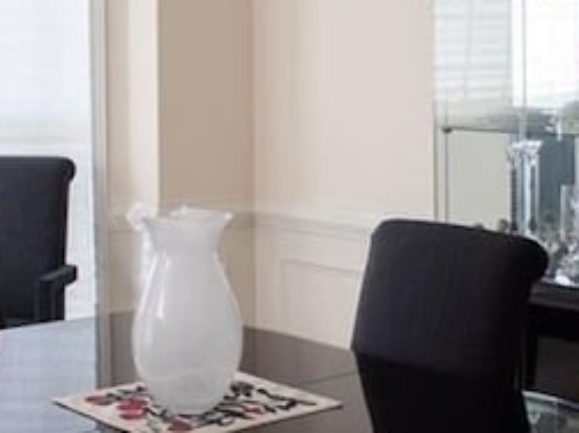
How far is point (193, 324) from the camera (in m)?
2.46
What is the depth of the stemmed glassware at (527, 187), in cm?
388.7
